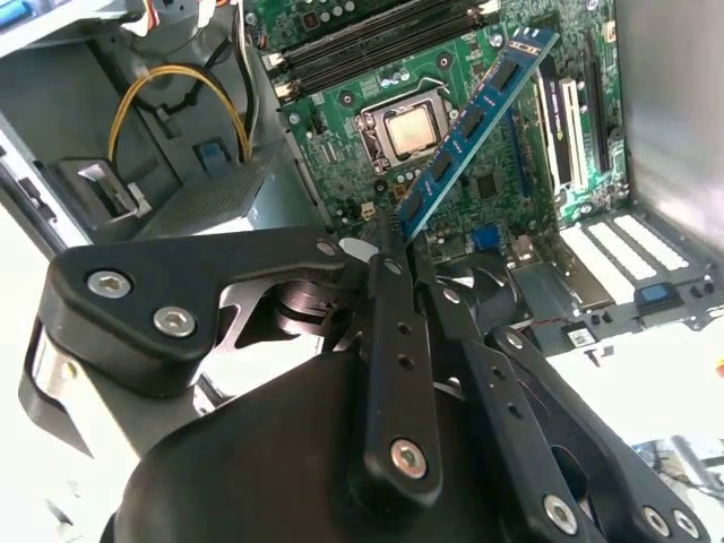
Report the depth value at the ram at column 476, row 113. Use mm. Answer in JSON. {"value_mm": 158}
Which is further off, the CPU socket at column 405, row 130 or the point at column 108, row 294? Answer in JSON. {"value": "CPU socket at column 405, row 130"}
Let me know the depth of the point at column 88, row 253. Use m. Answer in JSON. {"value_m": 0.079}
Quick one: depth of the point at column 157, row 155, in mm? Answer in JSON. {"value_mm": 358}
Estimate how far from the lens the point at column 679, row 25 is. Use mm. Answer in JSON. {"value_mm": 251}
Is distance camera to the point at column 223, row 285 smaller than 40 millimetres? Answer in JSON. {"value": false}
